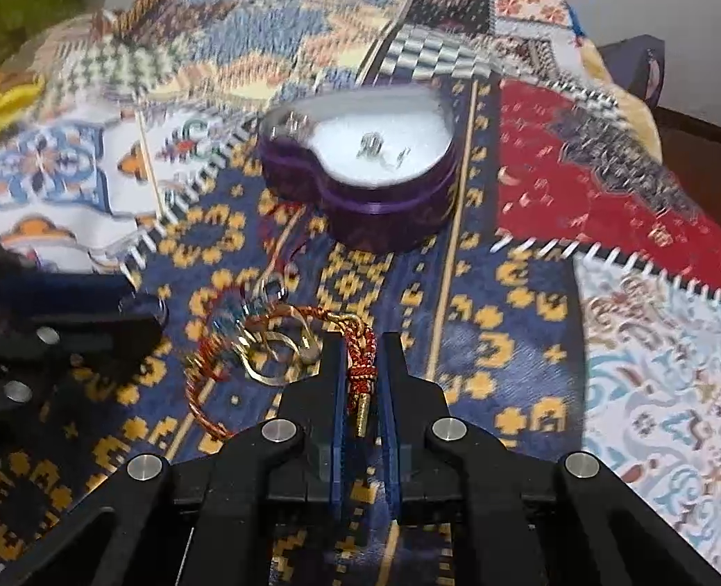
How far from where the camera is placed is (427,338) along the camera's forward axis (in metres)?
0.147

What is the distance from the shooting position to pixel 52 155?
199mm

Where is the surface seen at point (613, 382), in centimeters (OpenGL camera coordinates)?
(8.5, -3.3, -12.5)

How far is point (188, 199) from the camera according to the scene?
0.210 m

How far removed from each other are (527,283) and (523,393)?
4.6 centimetres

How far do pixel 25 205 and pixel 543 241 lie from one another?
0.255 meters

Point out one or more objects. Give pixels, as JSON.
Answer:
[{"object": "red braided cord bracelet", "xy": [361, 348]}]

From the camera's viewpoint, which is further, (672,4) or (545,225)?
(672,4)

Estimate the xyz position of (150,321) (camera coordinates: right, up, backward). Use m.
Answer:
(-0.077, -0.012, -0.144)

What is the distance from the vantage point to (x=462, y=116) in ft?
0.801

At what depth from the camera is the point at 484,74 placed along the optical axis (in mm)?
280

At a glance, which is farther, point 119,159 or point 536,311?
point 119,159

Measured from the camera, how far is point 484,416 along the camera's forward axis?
12.7cm

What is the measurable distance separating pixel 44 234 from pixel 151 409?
0.348ft

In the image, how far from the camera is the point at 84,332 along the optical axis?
123mm

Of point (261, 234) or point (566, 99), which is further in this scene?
point (566, 99)

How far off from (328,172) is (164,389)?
103 mm

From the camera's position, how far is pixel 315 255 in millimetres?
180
